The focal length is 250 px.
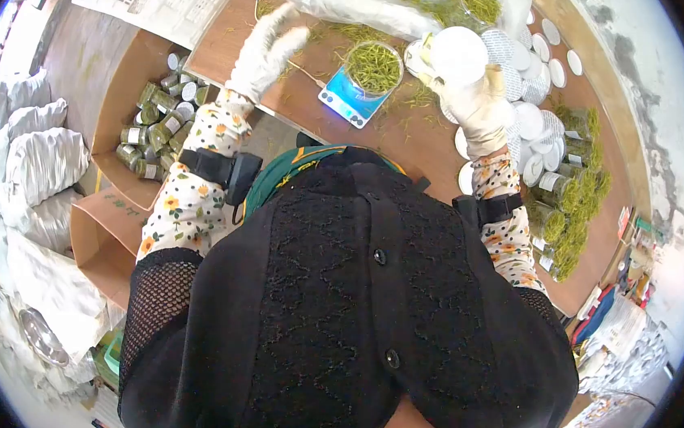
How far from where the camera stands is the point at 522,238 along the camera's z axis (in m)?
0.293

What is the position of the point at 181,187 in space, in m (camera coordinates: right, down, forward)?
(-0.187, -0.029, 0.247)

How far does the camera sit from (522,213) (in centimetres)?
29.4

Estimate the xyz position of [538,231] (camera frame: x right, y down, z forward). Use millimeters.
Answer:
(463, 46, 451)

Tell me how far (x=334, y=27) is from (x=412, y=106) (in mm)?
229

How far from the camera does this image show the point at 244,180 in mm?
297

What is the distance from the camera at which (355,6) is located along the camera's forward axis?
34.5 cm

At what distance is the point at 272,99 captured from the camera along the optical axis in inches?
17.08

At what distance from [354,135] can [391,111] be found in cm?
8.9

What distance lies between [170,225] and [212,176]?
8.1cm

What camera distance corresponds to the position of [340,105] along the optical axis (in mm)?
441

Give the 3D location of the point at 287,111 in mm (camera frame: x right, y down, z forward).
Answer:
(-106, -198, 445)

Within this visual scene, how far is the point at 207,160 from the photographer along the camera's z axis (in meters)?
0.262

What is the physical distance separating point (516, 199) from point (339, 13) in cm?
44.7

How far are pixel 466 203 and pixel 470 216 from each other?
21mm

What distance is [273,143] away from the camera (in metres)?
1.217

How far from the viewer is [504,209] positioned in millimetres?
306
